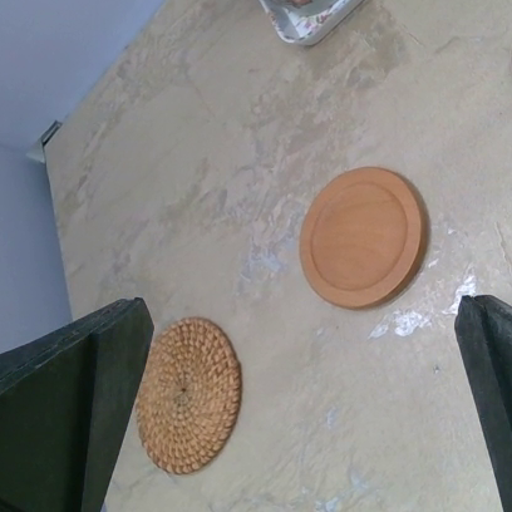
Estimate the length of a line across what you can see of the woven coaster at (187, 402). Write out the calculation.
Actual span ~ 10.6 cm
Edges: (168, 471), (210, 322)
Span in pixels = sqrt((210 - 168)**2 + (471 - 322)**2) = 155 px
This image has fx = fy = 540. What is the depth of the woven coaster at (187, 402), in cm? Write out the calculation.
Depth = focal length * actual span / span in pixels = 540 * 10.6 / 155 = 36.9 cm
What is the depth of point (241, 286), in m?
0.39
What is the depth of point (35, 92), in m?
0.62
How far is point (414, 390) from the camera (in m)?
0.29
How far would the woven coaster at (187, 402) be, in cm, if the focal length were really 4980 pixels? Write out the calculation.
Depth = focal length * actual span / span in pixels = 4980 * 10.6 / 155 = 340.6 cm
